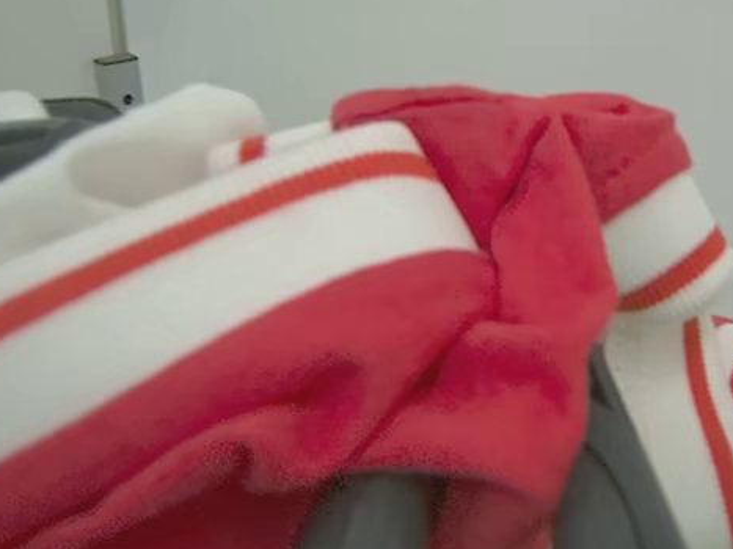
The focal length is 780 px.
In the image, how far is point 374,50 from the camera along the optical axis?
82.9cm

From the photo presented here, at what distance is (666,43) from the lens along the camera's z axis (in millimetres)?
586

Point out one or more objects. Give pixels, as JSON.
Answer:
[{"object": "striped waistband", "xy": [129, 272]}]

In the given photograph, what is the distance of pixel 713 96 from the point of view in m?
0.57

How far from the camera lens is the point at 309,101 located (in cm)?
93.1

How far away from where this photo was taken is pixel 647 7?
0.59 m
